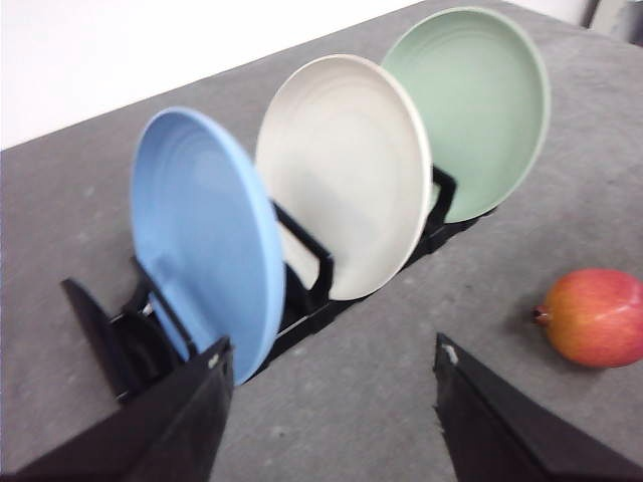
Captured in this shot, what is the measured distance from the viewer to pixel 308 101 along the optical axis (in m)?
0.423

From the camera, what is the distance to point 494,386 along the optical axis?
9.8cm

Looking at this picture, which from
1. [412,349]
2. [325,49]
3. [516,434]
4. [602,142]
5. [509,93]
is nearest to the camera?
[516,434]

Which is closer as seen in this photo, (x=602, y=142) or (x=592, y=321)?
(x=592, y=321)

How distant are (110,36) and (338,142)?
0.394 m

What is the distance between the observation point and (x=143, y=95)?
684mm

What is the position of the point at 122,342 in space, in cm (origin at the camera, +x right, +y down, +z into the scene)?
(-16.8, 8.1, 36.3)

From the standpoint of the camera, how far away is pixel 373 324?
1.367 ft

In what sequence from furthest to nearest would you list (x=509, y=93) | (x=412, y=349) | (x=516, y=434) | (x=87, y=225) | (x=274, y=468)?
(x=87, y=225), (x=509, y=93), (x=412, y=349), (x=274, y=468), (x=516, y=434)

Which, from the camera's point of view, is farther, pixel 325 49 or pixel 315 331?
pixel 325 49

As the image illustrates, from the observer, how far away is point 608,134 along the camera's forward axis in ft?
2.051

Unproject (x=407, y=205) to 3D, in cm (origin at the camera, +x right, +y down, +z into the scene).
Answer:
(5.8, -2.8, 36.3)

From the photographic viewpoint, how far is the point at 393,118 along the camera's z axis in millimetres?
358

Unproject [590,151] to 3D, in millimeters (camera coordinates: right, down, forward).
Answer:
(333, -116, 598)

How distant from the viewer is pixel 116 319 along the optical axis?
386 millimetres

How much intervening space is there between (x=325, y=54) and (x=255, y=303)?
59.6 centimetres

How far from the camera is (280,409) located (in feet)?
1.191

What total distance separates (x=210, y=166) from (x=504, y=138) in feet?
0.912

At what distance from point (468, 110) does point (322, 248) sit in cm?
21.6

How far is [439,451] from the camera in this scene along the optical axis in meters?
0.338

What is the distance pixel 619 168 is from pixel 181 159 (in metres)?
0.522

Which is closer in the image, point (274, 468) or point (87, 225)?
point (274, 468)

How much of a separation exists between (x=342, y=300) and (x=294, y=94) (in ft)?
0.638
